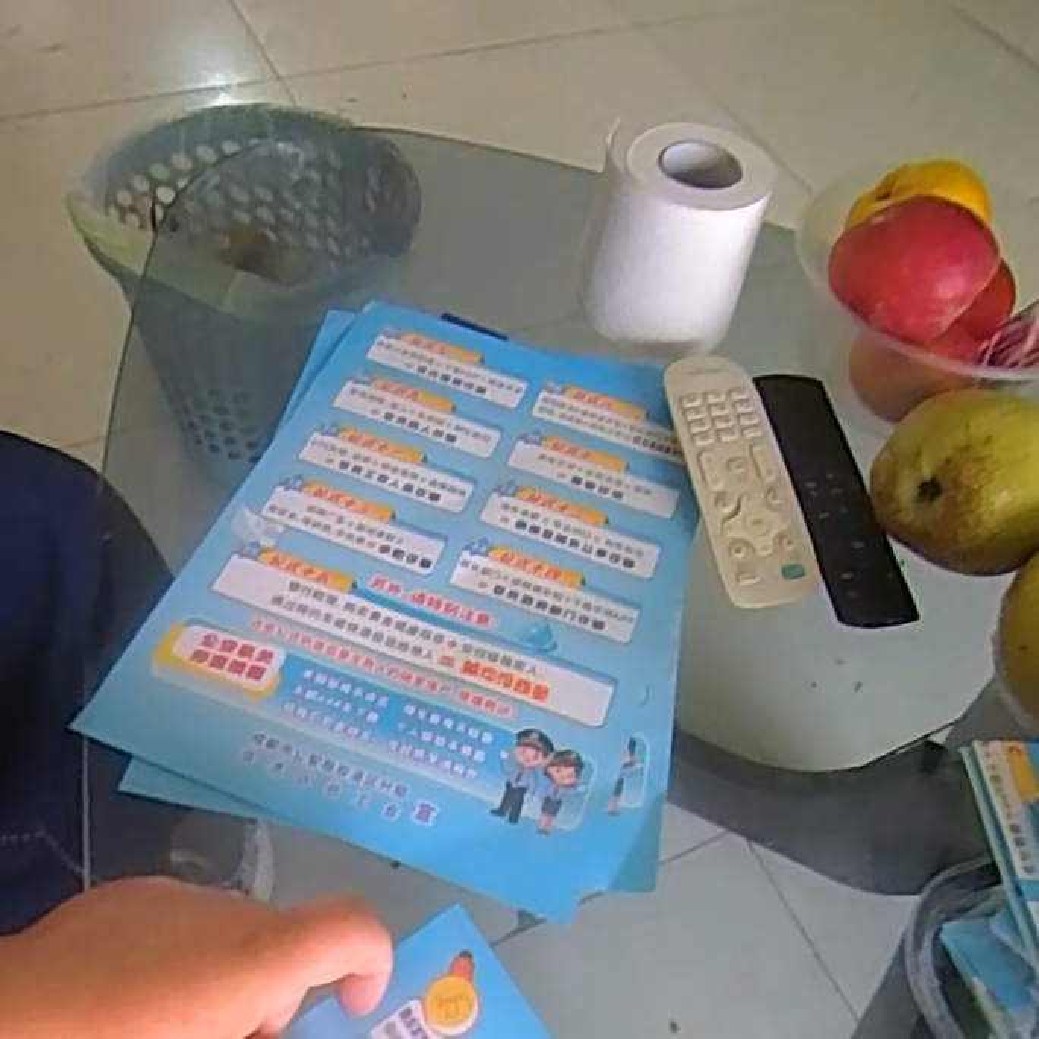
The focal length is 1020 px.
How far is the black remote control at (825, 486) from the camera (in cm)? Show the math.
Edges: (780, 373), (883, 629)
Actual span across the view ≈ 13.3 cm
Apparent span = √((883 − 780)² + (629 − 373)²) = 276 px
Distance from the camera = focal length × actual span / apparent span = 1020 × 13.3 / 276 = 49.2 cm
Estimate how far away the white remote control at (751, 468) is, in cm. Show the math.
Edges: (701, 356), (780, 606)
Actual span across the view ≈ 12.6 cm
Apparent span = √((780 − 701)² + (606 − 356)²) = 262 px
Distance from the camera = focal length × actual span / apparent span = 1020 × 12.6 / 262 = 49.1 cm
